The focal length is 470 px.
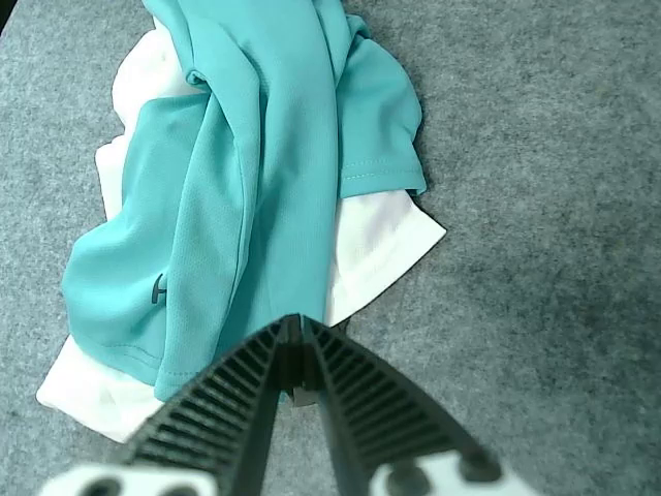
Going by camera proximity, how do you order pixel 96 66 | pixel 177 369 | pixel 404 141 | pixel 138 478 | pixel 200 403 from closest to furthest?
pixel 138 478, pixel 200 403, pixel 177 369, pixel 404 141, pixel 96 66

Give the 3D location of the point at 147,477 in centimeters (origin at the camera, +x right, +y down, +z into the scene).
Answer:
(-2.9, 3.6, 7.4)

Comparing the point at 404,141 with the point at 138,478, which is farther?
the point at 404,141

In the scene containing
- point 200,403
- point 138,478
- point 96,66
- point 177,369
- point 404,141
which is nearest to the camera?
point 138,478

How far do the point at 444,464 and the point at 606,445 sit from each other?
0.190 metres

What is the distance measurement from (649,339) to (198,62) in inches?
10.20

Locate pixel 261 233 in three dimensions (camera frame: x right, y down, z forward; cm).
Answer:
(-3.5, -0.8, 23.9)

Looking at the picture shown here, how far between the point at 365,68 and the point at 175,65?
0.332 ft

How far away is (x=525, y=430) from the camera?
22.9 cm

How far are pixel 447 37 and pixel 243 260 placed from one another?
0.188 metres

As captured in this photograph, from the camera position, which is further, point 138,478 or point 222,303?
point 222,303

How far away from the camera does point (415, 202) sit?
26.9 cm

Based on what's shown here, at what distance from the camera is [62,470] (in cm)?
28.6

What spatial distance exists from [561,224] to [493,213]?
0.113 ft

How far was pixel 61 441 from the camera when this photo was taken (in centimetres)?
29.1

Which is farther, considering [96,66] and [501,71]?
[96,66]

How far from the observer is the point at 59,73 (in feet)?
1.183

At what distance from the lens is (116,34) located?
0.356 metres

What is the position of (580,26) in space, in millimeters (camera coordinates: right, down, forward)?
(145, -128, 269)

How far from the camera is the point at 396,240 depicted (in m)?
0.256

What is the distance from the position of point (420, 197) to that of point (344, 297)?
0.073 metres

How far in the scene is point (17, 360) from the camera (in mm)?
313

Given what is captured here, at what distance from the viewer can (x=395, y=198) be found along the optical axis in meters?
0.253
